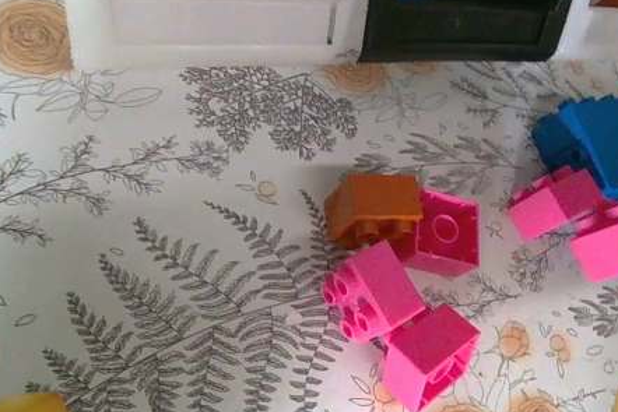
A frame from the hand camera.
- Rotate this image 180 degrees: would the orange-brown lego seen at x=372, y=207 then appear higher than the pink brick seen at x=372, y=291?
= no
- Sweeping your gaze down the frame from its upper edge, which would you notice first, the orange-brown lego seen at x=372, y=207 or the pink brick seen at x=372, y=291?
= the orange-brown lego
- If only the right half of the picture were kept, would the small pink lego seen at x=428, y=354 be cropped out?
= no
